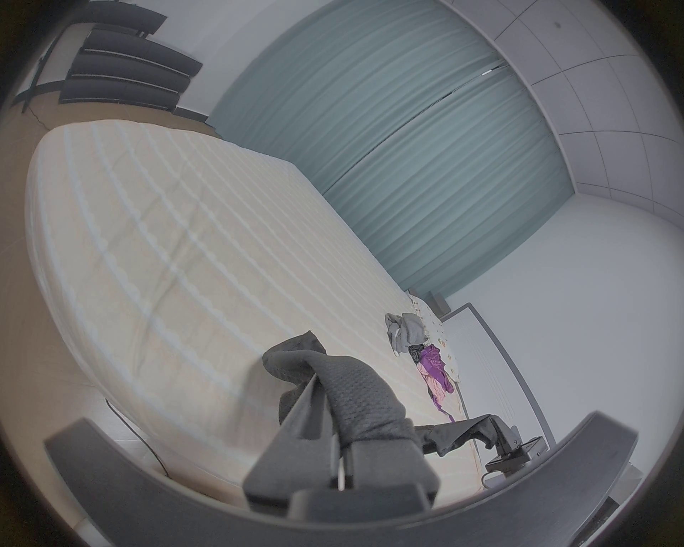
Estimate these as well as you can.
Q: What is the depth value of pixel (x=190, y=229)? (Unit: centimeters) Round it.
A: 28 centimeters.
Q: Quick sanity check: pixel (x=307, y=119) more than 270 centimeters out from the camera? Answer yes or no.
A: No.
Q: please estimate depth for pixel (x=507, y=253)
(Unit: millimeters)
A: 1596 millimeters.
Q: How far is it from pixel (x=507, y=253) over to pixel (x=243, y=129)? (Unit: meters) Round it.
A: 3.09 meters.
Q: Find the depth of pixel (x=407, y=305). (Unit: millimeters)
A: 1365 millimeters.
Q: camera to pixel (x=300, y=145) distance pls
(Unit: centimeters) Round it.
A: 147 centimeters.
